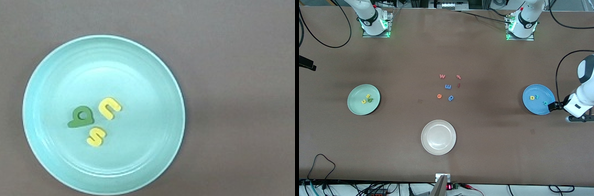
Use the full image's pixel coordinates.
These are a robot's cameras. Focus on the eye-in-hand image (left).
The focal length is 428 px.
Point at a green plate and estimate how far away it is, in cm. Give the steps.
Location: (123, 88)
Endpoints: (22, 115), (185, 115)
Size in pixels = 185 − 22 = 163 px
Physical size ≈ 19.8 cm
Depth = focal length × physical size / size in pixels = 428 × 19.8 / 163 = 52.0 cm
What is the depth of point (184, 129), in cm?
53.2
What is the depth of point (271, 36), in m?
0.51
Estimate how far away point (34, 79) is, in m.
0.51
